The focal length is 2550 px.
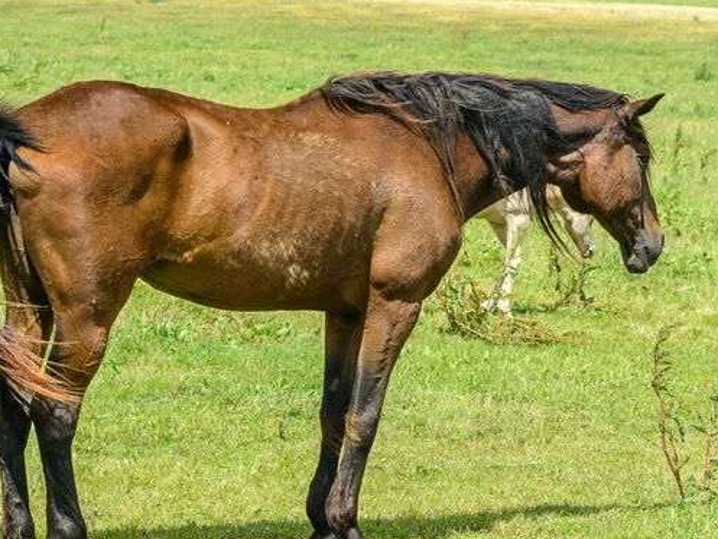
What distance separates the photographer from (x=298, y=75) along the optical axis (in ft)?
170

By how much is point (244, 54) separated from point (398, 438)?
46355 millimetres

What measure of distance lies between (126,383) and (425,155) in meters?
5.72

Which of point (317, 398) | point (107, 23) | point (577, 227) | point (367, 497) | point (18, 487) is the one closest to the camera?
point (18, 487)

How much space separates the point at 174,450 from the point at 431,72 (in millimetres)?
3254

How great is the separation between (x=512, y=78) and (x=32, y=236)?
11.7ft

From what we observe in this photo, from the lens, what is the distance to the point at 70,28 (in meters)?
72.4

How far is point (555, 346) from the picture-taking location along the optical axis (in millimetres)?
20455

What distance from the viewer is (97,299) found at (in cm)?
1051

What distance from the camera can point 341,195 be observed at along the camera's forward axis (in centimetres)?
1160

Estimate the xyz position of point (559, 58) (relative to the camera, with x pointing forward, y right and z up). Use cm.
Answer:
(6616, 521, 547)

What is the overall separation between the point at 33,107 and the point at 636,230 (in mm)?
3958

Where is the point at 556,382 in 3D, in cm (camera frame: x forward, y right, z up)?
(1849, 143, -82)

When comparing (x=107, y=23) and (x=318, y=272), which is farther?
(x=107, y=23)

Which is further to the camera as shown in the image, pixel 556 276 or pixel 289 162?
pixel 556 276

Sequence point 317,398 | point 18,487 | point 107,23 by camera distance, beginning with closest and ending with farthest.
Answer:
point 18,487
point 317,398
point 107,23

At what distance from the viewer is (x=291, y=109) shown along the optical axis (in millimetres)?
12036

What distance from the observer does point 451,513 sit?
13501 millimetres

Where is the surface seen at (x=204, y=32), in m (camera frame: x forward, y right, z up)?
(75.24, -4.55, 6.98)

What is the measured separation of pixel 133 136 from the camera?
1063cm

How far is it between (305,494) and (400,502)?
527 millimetres

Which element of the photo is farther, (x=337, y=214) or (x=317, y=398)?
(x=317, y=398)

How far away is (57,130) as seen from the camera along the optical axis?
1048 cm
